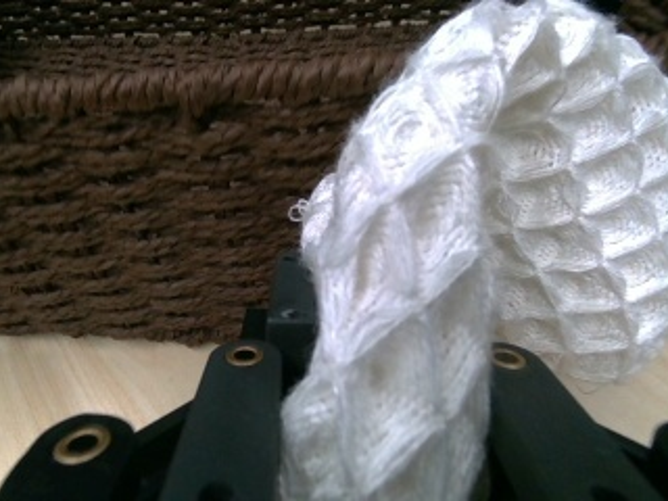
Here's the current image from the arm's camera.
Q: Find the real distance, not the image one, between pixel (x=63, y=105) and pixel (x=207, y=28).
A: roughly 27.4 cm
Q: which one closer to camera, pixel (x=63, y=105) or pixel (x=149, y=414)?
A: pixel (x=63, y=105)
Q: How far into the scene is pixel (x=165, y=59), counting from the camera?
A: roughly 32.7 cm
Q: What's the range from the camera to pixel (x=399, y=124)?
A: roughly 6.5 cm
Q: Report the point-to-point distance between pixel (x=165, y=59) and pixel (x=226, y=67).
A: roughly 26.6 cm
